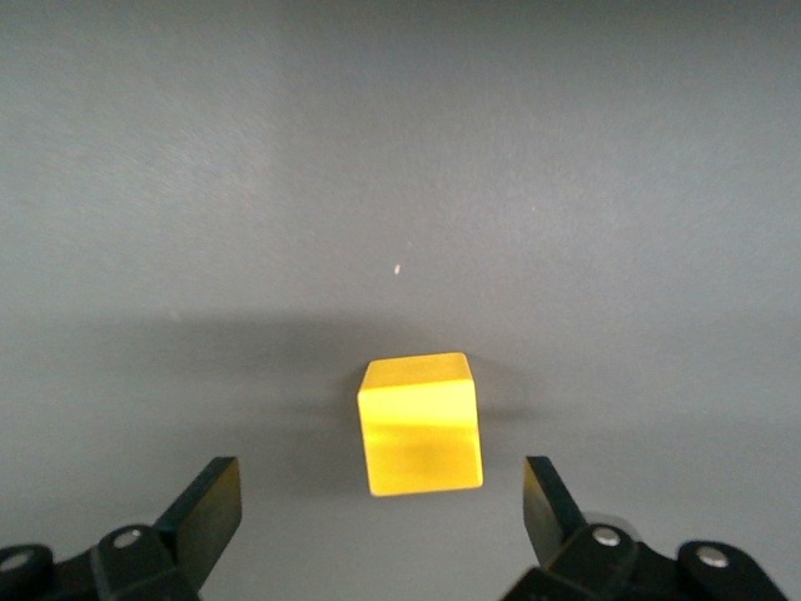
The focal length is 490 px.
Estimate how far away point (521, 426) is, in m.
0.262
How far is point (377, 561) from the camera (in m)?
0.274
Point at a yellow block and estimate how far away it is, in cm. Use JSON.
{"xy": [418, 413], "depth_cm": 20.5}
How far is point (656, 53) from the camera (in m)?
0.234
